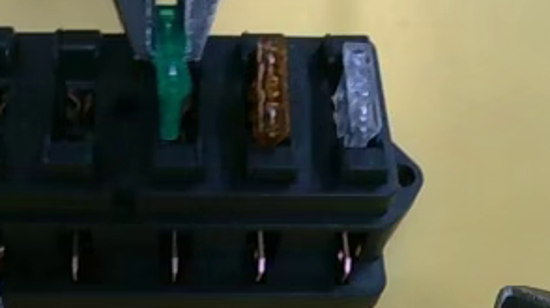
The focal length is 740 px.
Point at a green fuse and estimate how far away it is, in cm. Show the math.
Position in the image: (174, 86)
Endpoints: (167, 5), (178, 138)
Apparent span = √((178 − 167)² + (138 − 5)²) = 133 px
Real span ≈ 2.0 cm
Distance = focal length × real span ÷ apparent span = 740 × 2.0 ÷ 133 = 11.1 cm
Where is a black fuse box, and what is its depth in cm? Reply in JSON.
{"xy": [8, 163], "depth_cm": 11.7}
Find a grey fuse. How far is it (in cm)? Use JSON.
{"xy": [358, 96], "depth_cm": 12.1}
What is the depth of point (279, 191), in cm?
11.6
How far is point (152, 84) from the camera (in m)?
0.125
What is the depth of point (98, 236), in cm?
12.3
